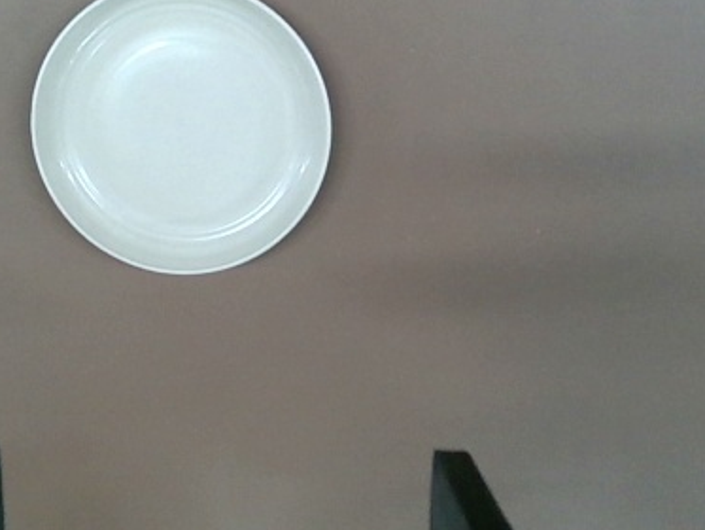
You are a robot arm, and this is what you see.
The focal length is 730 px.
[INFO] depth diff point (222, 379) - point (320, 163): 7.3 centimeters
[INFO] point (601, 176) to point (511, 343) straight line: 14.0 centimeters
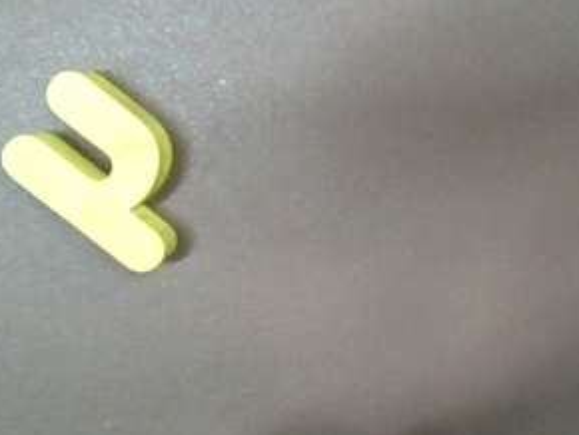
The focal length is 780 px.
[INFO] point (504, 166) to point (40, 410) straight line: 10.5 centimeters
